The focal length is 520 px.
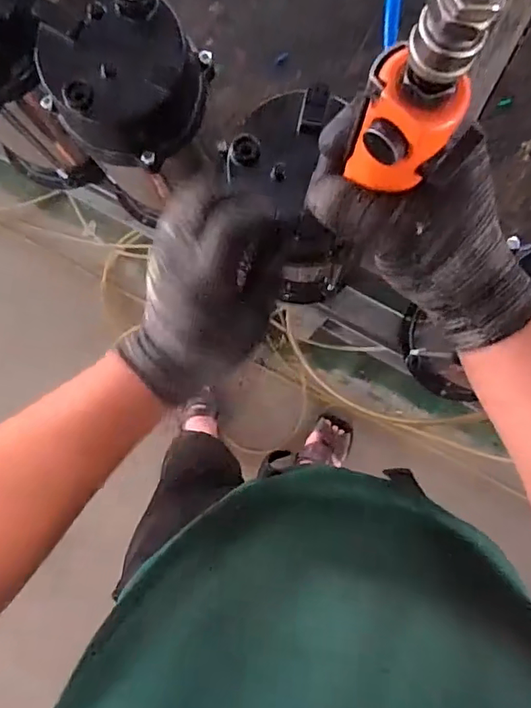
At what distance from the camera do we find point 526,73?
62.2 centimetres

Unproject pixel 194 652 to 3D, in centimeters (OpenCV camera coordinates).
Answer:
(-3.3, 14.2, 25.3)

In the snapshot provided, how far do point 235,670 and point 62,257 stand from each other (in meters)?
1.537

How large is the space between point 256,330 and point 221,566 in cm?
15.1

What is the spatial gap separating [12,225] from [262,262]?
146.8cm

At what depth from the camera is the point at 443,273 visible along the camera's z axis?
27.0cm

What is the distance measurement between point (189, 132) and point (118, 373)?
8.62 inches

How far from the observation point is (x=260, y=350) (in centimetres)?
136.6

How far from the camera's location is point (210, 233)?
1.008ft

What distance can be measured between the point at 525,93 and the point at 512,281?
476mm

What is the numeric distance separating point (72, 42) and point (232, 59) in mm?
311

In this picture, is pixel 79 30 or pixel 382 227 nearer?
pixel 382 227

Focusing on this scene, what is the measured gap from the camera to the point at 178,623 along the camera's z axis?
27.7 cm

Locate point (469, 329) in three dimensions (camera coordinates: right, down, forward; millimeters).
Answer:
(113, -13, 288)

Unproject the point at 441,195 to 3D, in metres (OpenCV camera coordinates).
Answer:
(0.086, -0.077, 0.251)

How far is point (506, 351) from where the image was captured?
0.283m

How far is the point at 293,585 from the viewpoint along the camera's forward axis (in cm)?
29.6

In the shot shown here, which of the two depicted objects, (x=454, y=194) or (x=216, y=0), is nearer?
(x=454, y=194)

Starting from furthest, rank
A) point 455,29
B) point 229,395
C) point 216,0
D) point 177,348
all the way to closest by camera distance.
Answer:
1. point 229,395
2. point 216,0
3. point 177,348
4. point 455,29

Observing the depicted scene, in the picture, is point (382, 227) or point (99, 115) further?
point (99, 115)

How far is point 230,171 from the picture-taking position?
0.390 metres

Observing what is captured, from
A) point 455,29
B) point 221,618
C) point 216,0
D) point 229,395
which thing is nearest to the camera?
point 455,29

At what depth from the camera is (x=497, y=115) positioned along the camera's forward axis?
626 millimetres
